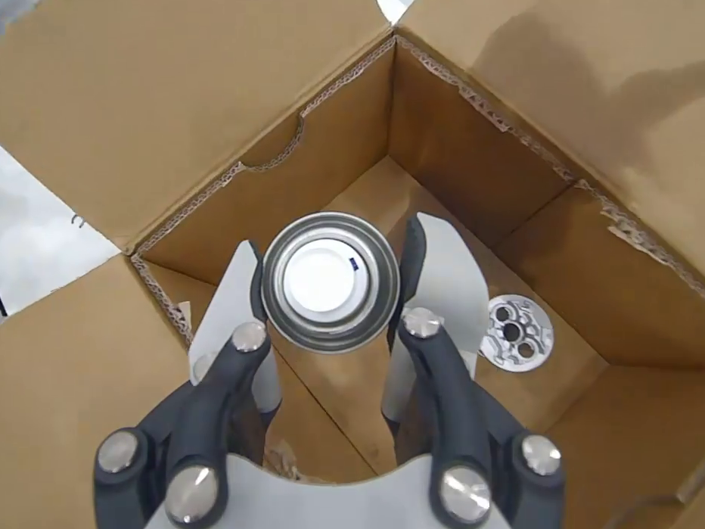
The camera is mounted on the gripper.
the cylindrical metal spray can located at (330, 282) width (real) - 3.9cm
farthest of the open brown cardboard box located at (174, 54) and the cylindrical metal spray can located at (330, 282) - the open brown cardboard box
